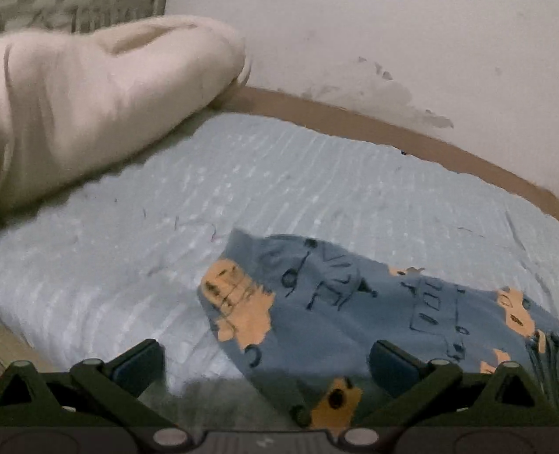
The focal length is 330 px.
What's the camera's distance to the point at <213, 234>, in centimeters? 27.9 centimeters.
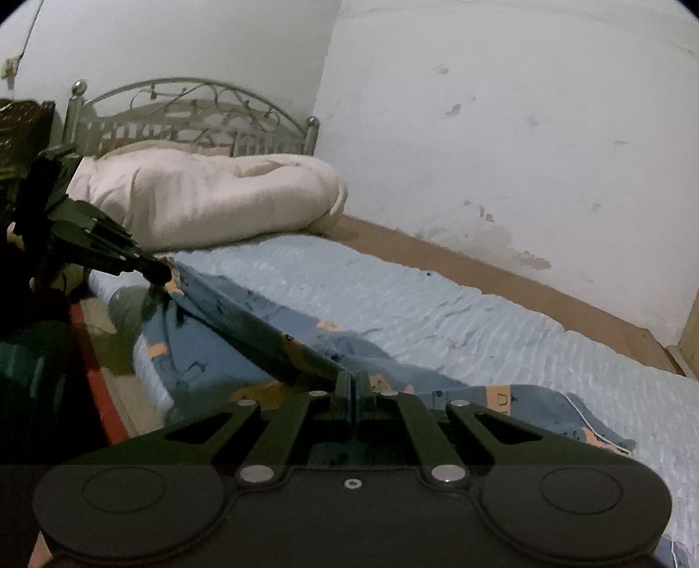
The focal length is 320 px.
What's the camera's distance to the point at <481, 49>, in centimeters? 119.9 centimeters.
